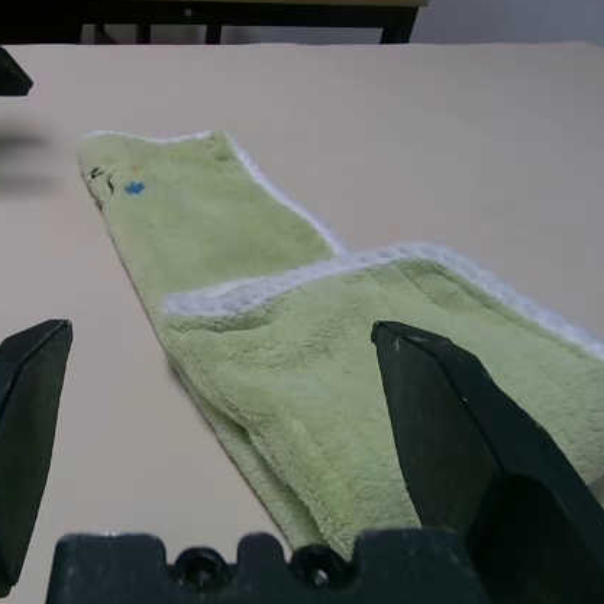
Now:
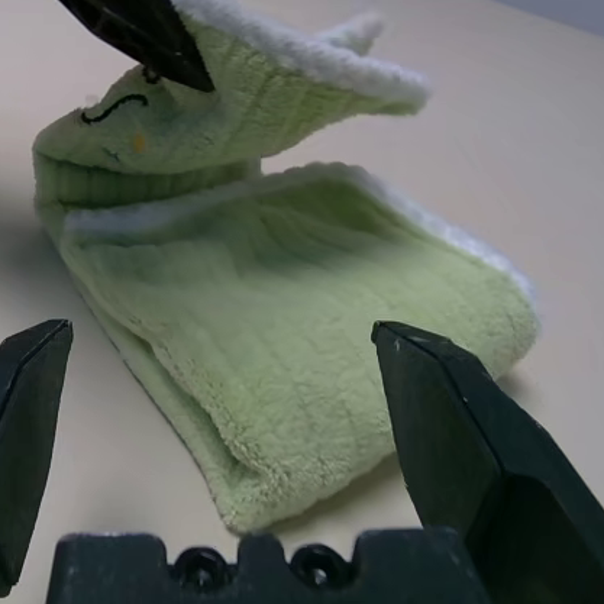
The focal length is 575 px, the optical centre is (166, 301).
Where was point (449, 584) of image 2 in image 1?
on the gripper
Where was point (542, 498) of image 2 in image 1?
on the gripper
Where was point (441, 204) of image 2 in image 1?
[537, 273]
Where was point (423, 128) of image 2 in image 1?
[516, 188]
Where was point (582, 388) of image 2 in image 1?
out of view
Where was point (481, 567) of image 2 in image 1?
on the gripper
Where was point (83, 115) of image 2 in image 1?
moved
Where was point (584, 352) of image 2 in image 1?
out of view
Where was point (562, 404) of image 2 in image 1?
out of view
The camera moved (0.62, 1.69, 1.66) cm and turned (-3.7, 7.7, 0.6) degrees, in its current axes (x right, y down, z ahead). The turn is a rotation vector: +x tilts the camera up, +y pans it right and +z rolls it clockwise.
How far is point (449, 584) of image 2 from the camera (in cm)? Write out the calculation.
Same point in image 1: it moves with the camera, so can't triangulate
Depth by eye ~ 6.0 cm
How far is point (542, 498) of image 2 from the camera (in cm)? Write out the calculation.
Same point in image 1: it moves with the camera, so can't triangulate
Depth by eye ~ 7.6 cm
